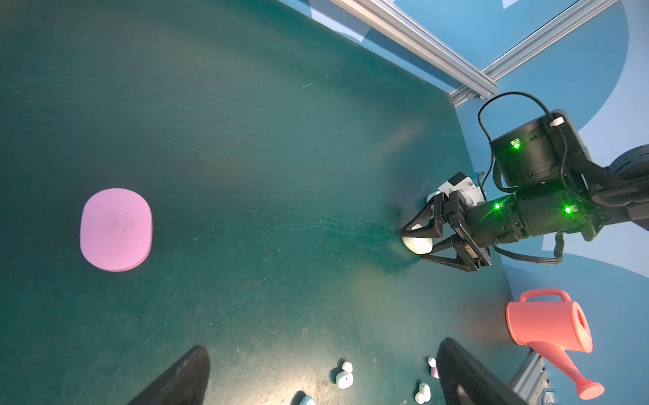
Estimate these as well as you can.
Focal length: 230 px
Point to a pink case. (116, 230)
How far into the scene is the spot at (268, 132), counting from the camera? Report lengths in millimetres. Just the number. 289
